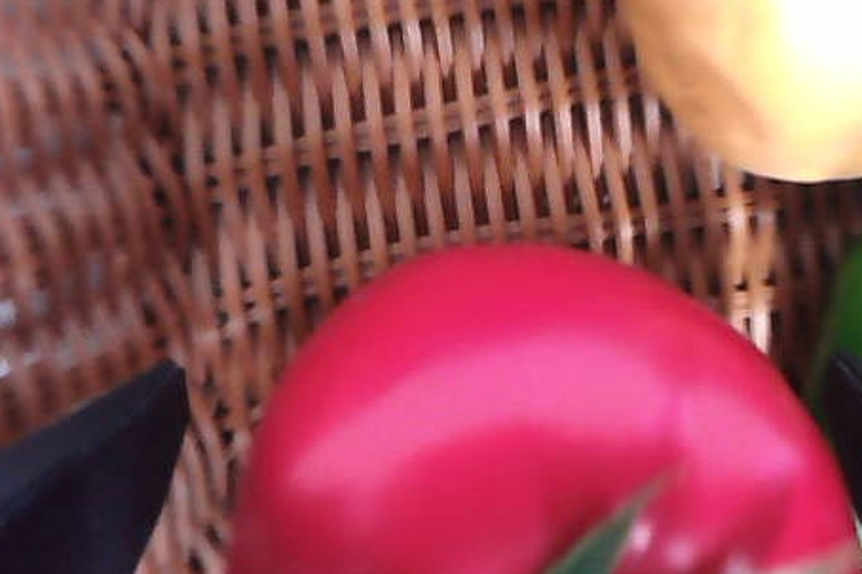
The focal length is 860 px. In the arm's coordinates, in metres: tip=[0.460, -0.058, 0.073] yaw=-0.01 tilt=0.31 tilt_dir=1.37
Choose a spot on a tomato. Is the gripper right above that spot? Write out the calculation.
Tomato: at (543, 449)
Going straight down, the gripper lands at: (516, 381)
Error right in the image ≈ 0.001 m
Error up in the image ≈ 0.004 m
Image right, in the arm's axes = (cos(yaw), sin(yaw)) = (cos(-0.01), sin(-0.01)) = (1.000, -0.010)
Image up, in the arm's axes = (-sin(yaw), cos(yaw)) = (0.010, 1.000)
Move = error right × image right + error up × image up = 0.001 × (1.000, -0.010) + 0.004 × (0.010, 1.000) = (0.001, 0.004) m
Target = tip + move = (0.460, -0.058) + (0.001, 0.004) = (0.461, -0.054) m
Length of the move = √(0.001² + 0.004²) = 0.004 m
Lined up (within 0.02 m)? 0.004 < 0.02, so yes
